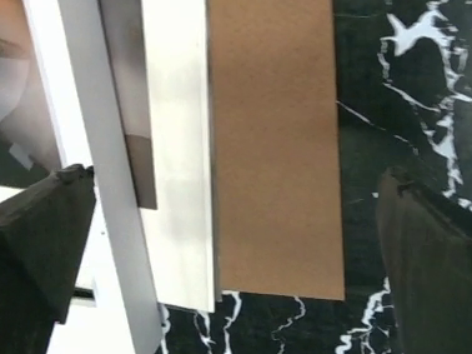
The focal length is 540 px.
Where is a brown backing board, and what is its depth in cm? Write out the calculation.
Location: (276, 170)
Opposite edges: (210, 55), (333, 50)
Size in the image = √((333 − 210)² + (55 − 50)²) = 123 px
True size ≈ 4.6 cm
Distance = focal length × true size / size in the image = 540 × 4.6 / 123 = 20.2 cm
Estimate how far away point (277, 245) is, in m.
0.228
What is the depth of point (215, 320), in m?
0.253
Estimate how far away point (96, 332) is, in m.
0.242
